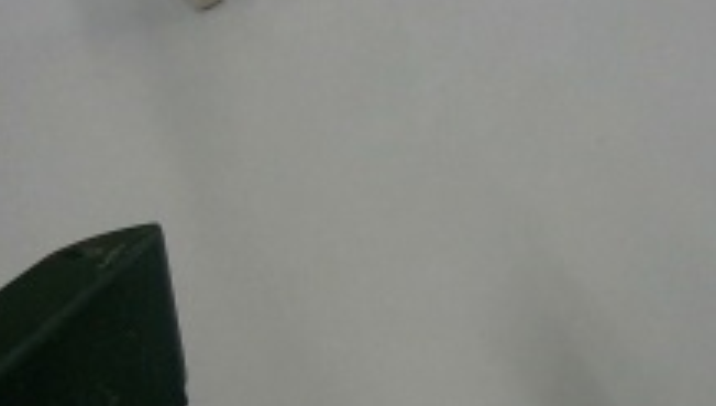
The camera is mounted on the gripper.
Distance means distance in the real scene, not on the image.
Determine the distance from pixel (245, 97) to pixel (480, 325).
116 mm
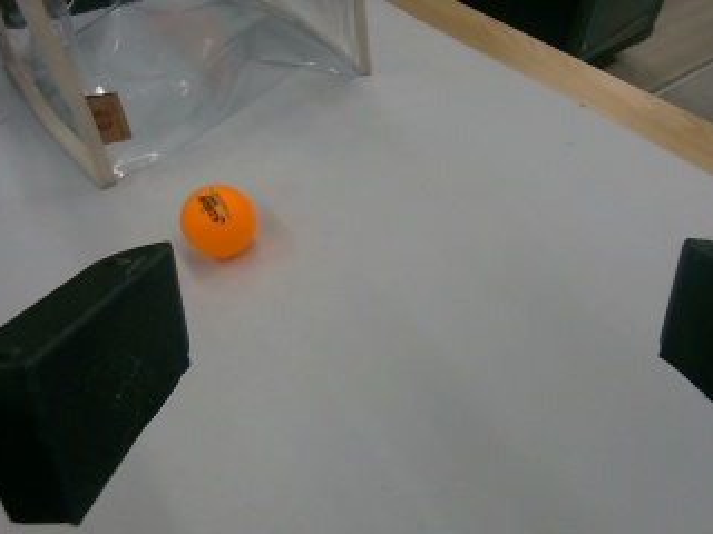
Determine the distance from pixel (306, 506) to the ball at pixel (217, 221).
144 mm
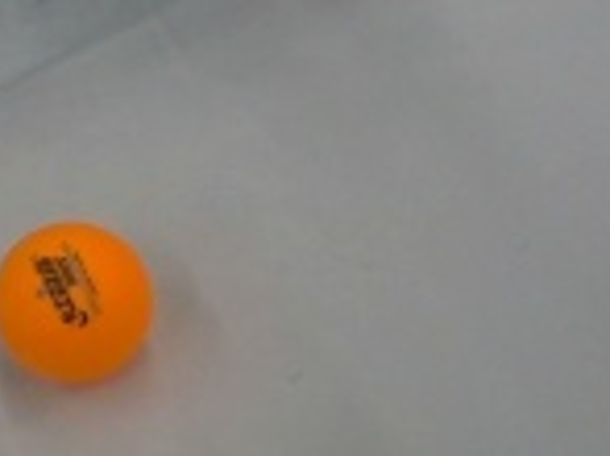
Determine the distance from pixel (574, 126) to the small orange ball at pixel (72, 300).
176 mm
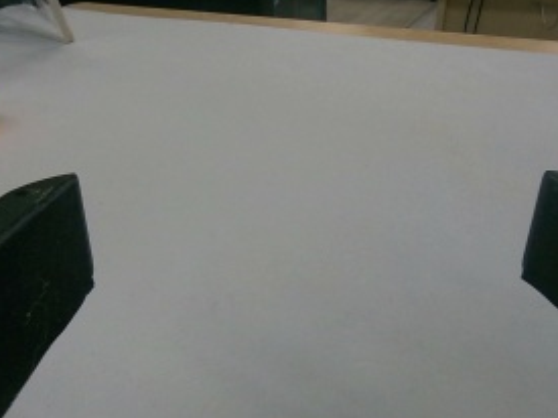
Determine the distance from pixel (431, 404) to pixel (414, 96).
233 mm
